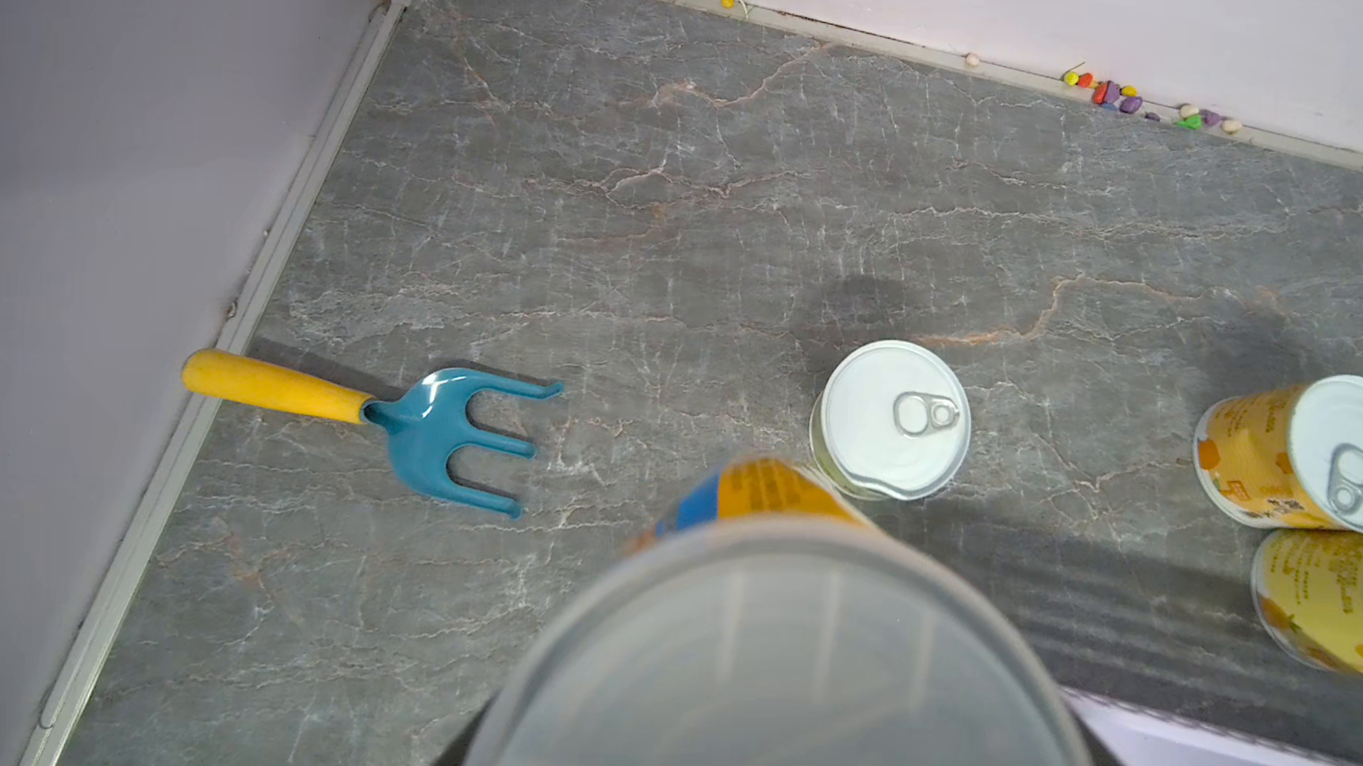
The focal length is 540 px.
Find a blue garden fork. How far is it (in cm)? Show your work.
Pixel: (425, 424)
Opposite edges: (187, 360), (534, 450)
Size in pixels = sqrt((534 - 187)^2 + (450 - 360)^2) = 358 px
Real size: about 19.9 cm
Depth = focal length * real size / size in pixels = 540 * 19.9 / 358 = 30.0 cm
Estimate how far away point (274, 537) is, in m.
0.308
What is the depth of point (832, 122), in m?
0.377
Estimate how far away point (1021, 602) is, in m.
0.309
